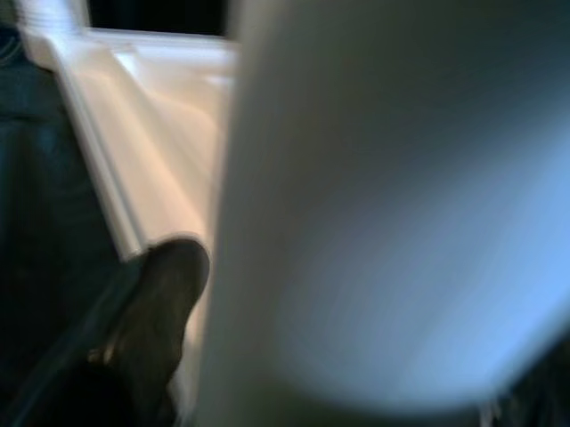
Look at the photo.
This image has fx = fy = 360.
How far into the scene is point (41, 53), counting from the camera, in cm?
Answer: Point (41, 53) sits about 37 cm away.
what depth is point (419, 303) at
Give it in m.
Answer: It's roughly 0.06 m from the lens.
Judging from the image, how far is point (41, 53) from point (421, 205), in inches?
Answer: Roughly 17 in.
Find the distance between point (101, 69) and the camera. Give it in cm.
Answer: Point (101, 69) sits about 33 cm away.
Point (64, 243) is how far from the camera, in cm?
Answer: The camera is 20 cm from point (64, 243).
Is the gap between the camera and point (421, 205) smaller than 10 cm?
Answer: Yes.
